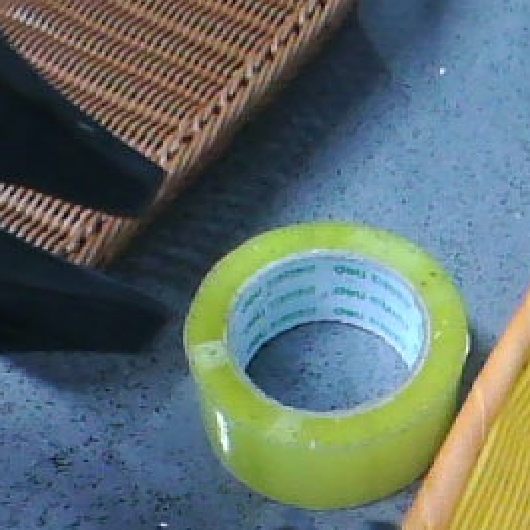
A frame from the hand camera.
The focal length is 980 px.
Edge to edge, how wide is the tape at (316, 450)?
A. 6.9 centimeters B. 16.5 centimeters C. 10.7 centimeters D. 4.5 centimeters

C.

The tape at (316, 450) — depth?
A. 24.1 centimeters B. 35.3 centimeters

B.

